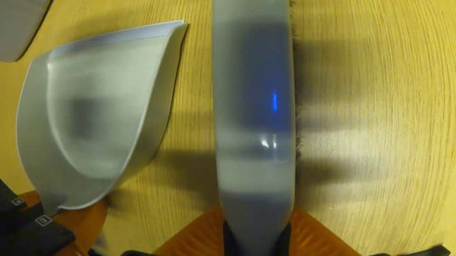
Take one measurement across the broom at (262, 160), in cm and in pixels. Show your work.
Real size: about 3.8 cm
Endpoints: (215, 162), (295, 160)
Apparent size = sqrt((295 - 215)^2 + (162 - 160)^2) = 80 px
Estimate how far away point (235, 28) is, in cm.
9.8
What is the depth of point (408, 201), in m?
0.128
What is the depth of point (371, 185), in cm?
13.2
